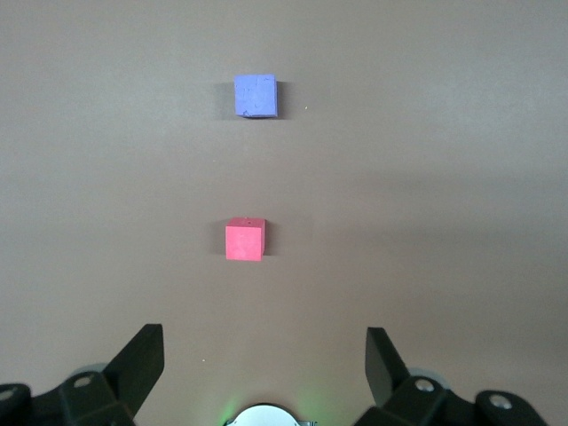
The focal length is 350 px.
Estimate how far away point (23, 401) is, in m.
0.097
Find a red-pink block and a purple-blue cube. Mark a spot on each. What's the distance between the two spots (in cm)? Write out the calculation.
Red-pink block: at (243, 231), depth ≈ 57.2 cm
Purple-blue cube: at (255, 89), depth ≈ 52.1 cm
Gap in the image plane ≈ 21.9 cm
Depth gap = 57.2 - 52.1 = 5.1 cm
Straight-line distance = √(gap in the image plane² + depth gap²) = √(21.9² + 5.1²) = 22.5 cm
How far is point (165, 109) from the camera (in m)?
0.588
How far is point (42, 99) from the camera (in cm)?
59.1
